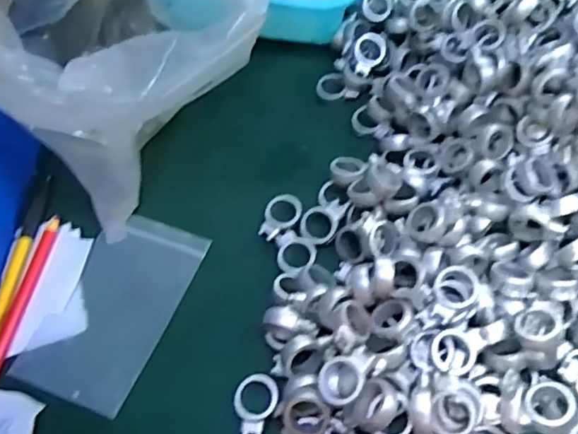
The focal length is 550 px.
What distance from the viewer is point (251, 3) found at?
33.0 centimetres

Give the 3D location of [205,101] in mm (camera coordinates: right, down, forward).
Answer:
(-67, -95, 451)

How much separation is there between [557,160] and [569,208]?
0.117ft

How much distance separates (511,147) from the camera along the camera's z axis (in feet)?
1.22

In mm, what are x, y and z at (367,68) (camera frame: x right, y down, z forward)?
(65, -122, 437)

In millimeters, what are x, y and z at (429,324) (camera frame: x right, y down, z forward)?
(85, 64, 327)

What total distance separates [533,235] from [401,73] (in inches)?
6.58

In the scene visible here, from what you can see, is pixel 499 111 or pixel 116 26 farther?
pixel 116 26

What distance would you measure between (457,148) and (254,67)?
0.19 metres

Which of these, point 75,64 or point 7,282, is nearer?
point 75,64

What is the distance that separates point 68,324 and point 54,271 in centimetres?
4.4

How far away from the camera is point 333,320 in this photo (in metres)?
0.33

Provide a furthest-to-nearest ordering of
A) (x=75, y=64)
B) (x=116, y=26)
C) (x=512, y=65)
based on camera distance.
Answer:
(x=116, y=26) → (x=512, y=65) → (x=75, y=64)

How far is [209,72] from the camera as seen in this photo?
0.34 metres

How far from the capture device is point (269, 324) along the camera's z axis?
34.4 cm

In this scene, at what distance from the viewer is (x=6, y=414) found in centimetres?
36.1

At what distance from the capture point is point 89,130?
0.35 meters

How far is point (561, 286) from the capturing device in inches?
12.56

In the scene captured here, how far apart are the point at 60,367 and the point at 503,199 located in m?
0.31

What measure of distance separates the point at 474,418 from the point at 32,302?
29.9 cm

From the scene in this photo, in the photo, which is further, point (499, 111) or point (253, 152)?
point (253, 152)

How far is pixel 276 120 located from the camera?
456 millimetres

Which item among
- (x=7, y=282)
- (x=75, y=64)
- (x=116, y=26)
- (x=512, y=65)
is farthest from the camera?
(x=116, y=26)
